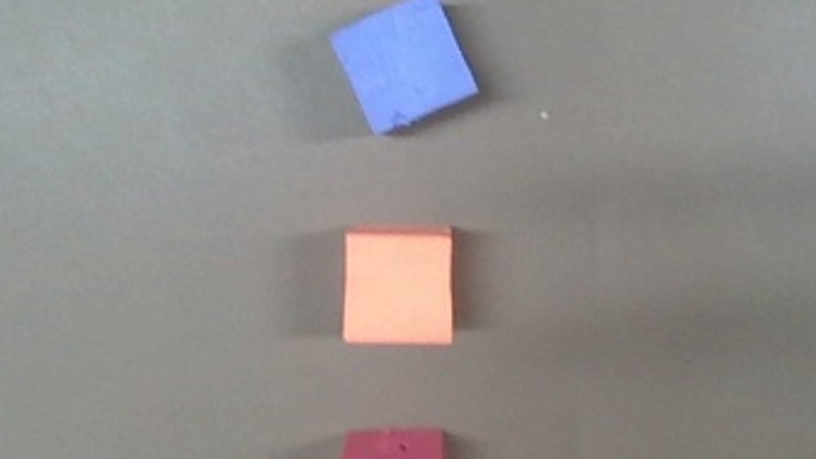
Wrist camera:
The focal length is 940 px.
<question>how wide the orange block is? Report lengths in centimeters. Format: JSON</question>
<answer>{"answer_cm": 5.8}</answer>
